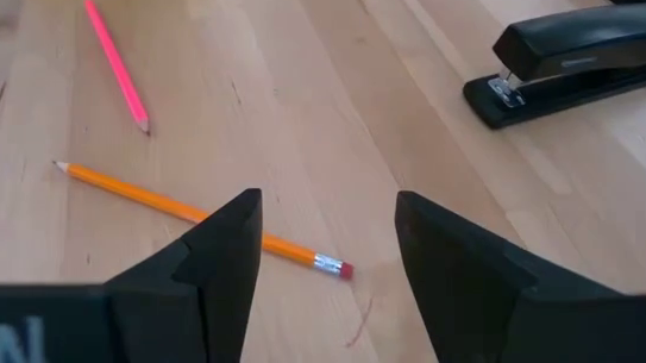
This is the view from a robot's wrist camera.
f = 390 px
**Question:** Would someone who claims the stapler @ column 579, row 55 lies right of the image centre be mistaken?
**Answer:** No

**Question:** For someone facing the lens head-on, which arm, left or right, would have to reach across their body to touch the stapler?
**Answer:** Right

